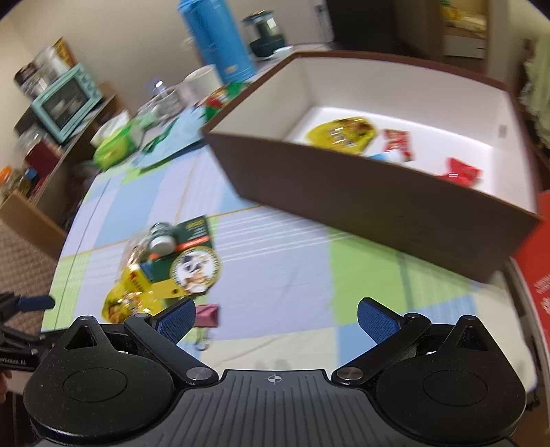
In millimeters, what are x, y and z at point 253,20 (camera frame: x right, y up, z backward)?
(-66, 661, -568)

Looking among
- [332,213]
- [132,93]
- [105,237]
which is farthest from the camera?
[132,93]

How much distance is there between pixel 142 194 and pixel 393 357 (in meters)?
0.503

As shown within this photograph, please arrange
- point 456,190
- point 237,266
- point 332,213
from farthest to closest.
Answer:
point 237,266
point 332,213
point 456,190

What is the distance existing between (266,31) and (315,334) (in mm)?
832

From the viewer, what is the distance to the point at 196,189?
0.402 m

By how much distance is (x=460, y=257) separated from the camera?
7.79 inches

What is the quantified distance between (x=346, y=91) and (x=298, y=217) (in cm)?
24.9

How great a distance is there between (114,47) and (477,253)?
1649 mm

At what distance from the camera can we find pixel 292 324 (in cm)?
24.7

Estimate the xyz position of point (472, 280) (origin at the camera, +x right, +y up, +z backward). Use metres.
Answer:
(0.209, -0.044, -0.209)

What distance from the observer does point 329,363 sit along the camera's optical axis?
0.708 ft

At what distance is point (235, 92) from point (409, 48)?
3.069 meters

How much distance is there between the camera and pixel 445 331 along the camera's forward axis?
0.075 metres

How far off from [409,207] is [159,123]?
69.4 centimetres

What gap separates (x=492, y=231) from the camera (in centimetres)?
15.0

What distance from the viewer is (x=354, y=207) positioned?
0.780ft

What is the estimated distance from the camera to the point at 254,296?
275mm

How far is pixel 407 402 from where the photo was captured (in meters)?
0.043

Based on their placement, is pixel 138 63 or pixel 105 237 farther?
pixel 138 63

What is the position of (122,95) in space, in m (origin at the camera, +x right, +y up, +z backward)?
(-0.916, 0.856, -1.163)

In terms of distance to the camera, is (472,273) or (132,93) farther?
(132,93)

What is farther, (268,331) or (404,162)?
(404,162)
